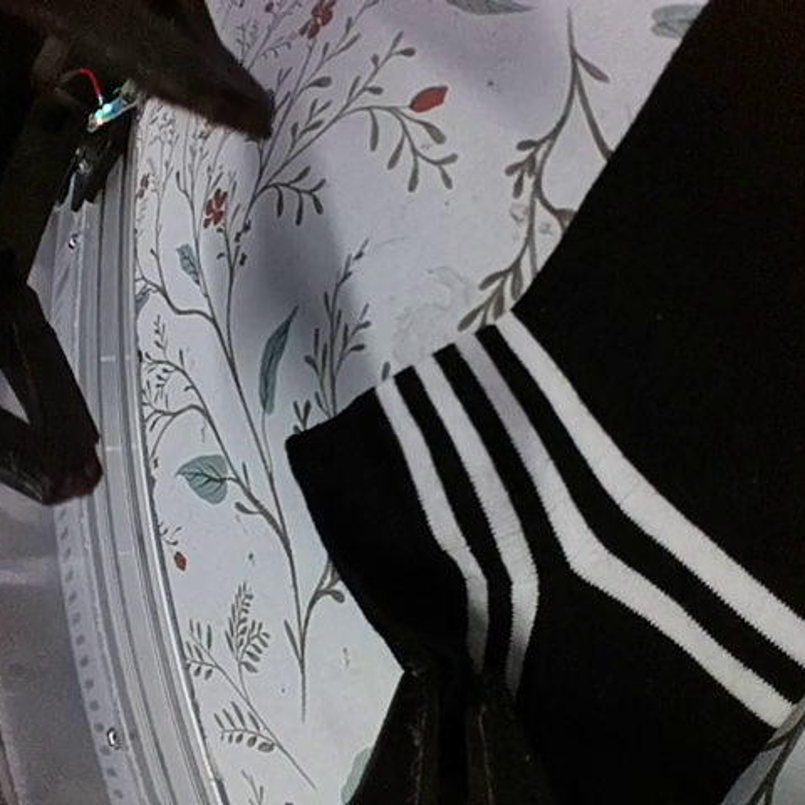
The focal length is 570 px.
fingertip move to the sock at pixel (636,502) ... 1.1 in to the right, then 1.5 in up, then 0.2 in forward.
